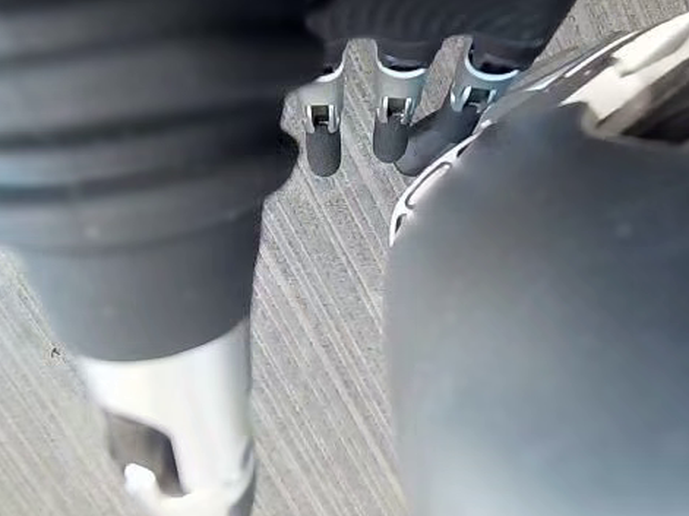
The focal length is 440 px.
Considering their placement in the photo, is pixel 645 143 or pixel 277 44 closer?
pixel 277 44

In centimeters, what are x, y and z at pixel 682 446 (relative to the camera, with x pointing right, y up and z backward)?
(4.6, -2.6, -6.6)

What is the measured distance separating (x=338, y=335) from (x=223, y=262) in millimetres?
626

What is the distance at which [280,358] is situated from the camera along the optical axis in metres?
0.709

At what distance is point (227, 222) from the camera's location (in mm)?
61

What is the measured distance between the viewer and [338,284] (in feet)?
2.138

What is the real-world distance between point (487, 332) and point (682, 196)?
0.135 ft

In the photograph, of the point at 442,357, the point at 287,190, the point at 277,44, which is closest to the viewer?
the point at 277,44

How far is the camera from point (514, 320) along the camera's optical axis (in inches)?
3.23

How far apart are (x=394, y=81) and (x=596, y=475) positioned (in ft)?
0.411

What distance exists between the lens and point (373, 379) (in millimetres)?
695

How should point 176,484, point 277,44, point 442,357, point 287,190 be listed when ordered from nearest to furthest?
point 277,44
point 176,484
point 442,357
point 287,190

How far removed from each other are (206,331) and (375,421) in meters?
0.702

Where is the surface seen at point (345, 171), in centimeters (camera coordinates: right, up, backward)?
(0.2, 11.6, -59.5)

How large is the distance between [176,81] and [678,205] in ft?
0.249

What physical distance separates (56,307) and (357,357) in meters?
0.646

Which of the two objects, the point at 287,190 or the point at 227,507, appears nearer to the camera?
the point at 227,507

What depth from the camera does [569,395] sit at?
61mm

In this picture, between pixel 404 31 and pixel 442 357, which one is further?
pixel 442 357

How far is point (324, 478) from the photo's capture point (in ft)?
2.542

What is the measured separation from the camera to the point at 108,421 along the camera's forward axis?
2.84 inches

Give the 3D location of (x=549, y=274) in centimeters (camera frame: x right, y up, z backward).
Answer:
(3.3, -0.3, -7.5)

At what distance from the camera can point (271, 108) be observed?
0.189 feet
